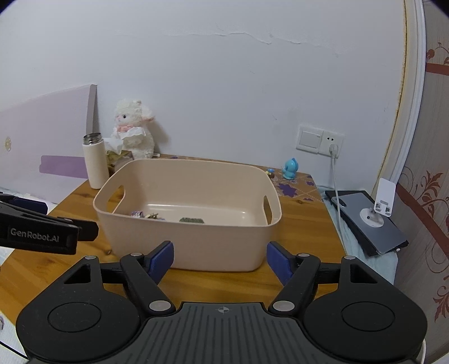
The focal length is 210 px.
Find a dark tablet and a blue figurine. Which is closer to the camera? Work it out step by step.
Dark tablet: pixel (374, 239), depth ≈ 49.2 cm
Blue figurine: pixel (290, 167), depth ≈ 64.8 cm
Compare the depths: 49.2 < 64.8
Answer: dark tablet
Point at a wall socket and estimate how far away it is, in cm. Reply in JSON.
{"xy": [320, 139], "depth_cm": 65.8}
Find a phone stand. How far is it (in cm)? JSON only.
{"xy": [378, 207], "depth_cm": 49.9}
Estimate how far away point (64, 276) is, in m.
0.063
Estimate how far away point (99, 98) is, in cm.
65.9
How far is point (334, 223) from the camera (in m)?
0.579
